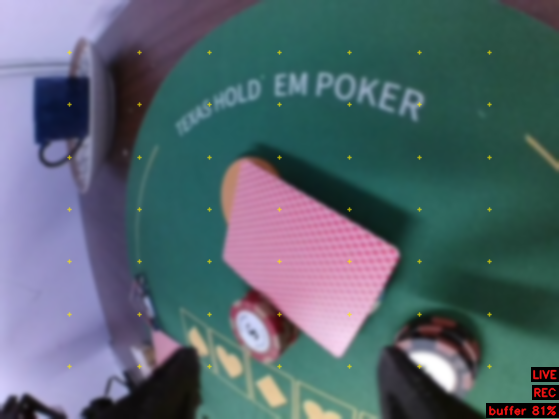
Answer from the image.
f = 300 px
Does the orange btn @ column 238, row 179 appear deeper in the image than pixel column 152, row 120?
No.
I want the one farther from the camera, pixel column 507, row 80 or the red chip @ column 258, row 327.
The red chip @ column 258, row 327.
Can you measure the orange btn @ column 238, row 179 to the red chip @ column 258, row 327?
7.9 centimetres.
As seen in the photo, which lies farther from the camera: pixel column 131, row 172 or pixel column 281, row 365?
Pixel column 131, row 172.
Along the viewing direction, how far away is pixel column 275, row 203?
13.5 centimetres.
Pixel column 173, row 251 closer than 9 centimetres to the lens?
No.
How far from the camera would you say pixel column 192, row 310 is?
23.3 centimetres.
